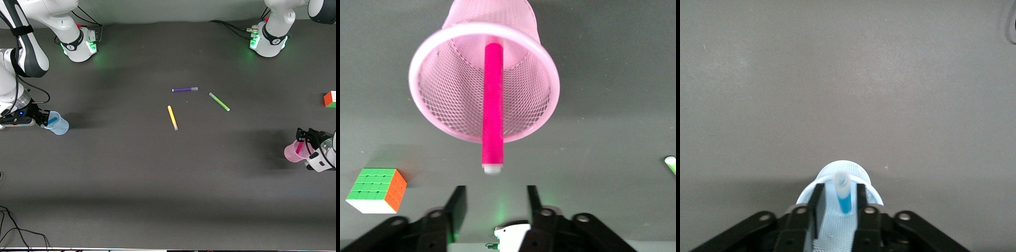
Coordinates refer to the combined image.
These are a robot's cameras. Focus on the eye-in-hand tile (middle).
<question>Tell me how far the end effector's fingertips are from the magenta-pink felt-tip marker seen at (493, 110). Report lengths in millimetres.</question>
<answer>about 80 millimetres</answer>
